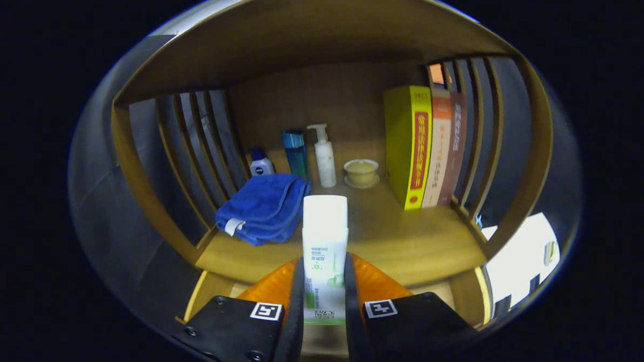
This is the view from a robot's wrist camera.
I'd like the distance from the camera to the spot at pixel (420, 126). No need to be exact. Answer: 255 mm
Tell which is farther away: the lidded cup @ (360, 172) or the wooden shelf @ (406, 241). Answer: The lidded cup
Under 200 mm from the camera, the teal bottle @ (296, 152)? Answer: No
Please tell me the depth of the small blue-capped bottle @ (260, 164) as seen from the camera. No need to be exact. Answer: 463 mm
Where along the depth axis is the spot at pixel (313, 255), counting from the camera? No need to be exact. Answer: 103 mm
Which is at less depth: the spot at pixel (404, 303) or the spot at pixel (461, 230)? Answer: The spot at pixel (404, 303)
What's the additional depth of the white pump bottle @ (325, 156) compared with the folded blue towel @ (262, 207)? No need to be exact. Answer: 116 mm
